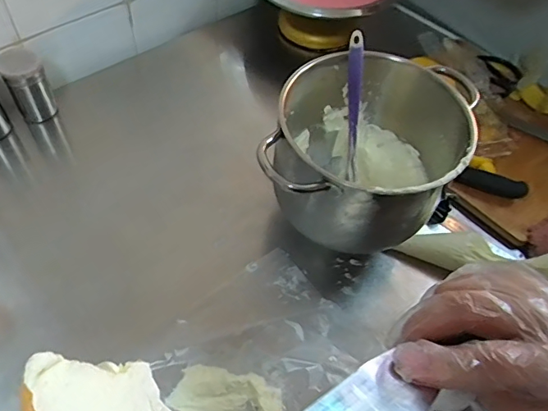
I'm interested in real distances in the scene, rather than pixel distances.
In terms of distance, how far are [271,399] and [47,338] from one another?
0.420m

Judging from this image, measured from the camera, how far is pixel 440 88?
24.41 inches

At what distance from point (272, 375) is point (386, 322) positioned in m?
0.168

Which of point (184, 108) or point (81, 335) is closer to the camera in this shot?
point (81, 335)

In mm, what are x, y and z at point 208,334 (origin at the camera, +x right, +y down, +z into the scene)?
(-85, 168, 621)

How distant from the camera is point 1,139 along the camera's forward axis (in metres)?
0.796

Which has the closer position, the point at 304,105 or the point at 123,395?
the point at 123,395

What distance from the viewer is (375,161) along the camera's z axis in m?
0.733

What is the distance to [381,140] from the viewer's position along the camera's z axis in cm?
72.7

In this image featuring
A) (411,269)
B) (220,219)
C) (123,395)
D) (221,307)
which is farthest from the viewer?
(220,219)

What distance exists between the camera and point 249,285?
2.186 ft

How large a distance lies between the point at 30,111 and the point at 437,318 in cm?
76.9

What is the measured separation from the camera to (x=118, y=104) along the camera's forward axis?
3.548 ft

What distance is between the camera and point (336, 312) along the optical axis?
645mm

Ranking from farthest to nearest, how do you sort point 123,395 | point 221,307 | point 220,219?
point 220,219
point 221,307
point 123,395

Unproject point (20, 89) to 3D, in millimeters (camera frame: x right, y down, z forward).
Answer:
(-410, -188, 755)

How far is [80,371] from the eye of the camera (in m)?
0.158

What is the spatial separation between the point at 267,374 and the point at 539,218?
1.567 ft

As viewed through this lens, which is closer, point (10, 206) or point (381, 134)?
point (381, 134)

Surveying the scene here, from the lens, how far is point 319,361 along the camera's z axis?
61.1cm

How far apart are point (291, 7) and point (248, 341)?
0.595 m

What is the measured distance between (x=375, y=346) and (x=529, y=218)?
329 mm

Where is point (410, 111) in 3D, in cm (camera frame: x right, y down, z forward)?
(18.7, -12.8, 67.0)
